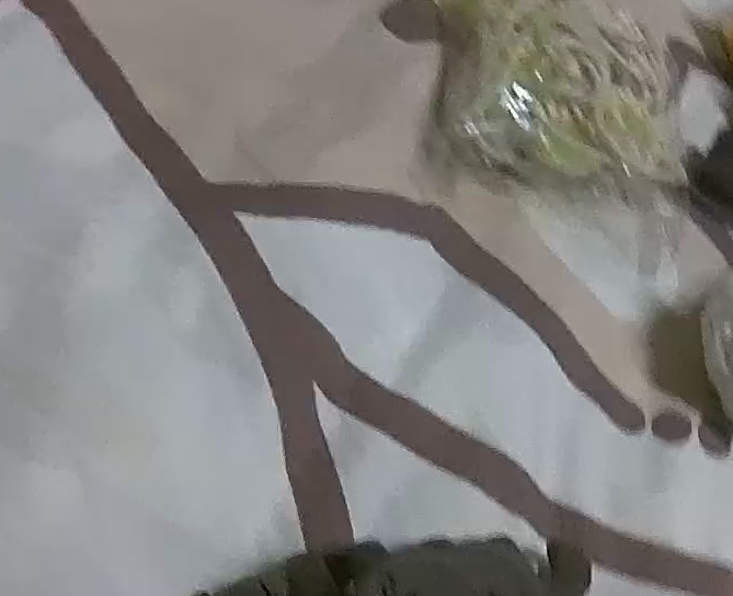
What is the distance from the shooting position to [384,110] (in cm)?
24.8

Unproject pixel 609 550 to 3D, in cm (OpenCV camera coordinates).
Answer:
(6.3, 6.4, 19.8)

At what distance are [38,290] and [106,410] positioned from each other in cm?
3.7

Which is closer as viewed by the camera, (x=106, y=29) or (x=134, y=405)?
(x=134, y=405)

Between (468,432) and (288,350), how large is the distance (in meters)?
0.050

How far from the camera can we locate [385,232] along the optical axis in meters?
0.228

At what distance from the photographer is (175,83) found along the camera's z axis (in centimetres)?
23.7

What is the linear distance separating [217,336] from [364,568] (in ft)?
0.247

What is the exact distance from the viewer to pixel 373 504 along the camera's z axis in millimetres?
192

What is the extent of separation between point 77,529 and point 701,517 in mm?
162

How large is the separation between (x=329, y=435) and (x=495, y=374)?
0.163 feet

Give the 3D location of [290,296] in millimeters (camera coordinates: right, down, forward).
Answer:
(-19, -1, 209)

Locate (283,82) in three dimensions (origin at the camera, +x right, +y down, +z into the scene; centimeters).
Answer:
(-2.5, -6.7, 24.6)

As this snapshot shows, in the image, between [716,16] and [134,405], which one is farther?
[716,16]

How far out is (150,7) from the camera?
0.250 m

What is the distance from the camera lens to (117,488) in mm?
179

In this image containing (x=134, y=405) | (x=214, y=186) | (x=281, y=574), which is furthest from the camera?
(x=214, y=186)

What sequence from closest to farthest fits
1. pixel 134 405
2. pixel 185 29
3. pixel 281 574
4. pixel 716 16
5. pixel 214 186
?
1. pixel 281 574
2. pixel 134 405
3. pixel 214 186
4. pixel 185 29
5. pixel 716 16

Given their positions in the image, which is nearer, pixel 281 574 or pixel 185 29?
pixel 281 574

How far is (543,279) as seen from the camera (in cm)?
23.7

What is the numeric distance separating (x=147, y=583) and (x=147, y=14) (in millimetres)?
175

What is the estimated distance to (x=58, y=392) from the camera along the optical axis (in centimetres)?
18.5

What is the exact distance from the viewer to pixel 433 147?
246mm
